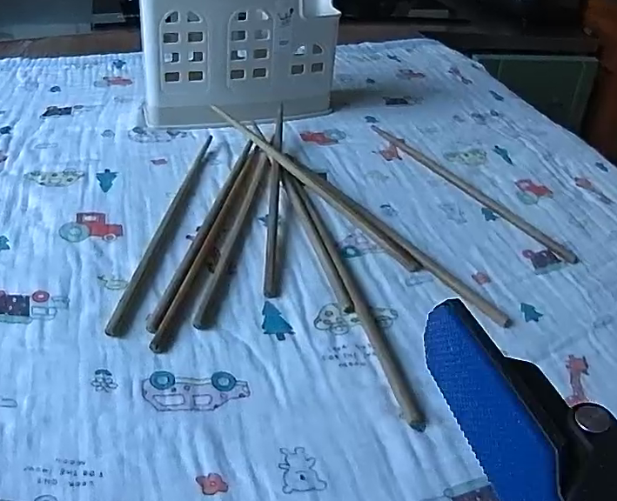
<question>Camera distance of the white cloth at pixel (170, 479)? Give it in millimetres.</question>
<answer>The white cloth at pixel (170, 479) sits about 235mm away.</answer>
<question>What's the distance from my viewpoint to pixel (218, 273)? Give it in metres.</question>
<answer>The camera is 0.341m from pixel (218, 273).</answer>
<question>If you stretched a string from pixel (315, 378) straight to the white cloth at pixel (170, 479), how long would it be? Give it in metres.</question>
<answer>Just about 0.097m.</answer>
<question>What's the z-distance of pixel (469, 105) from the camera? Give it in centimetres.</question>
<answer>Roughly 61.8cm.</answer>
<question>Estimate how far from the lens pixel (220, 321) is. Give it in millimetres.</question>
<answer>319mm, roughly.</answer>
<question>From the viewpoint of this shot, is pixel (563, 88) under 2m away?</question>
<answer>Yes.</answer>
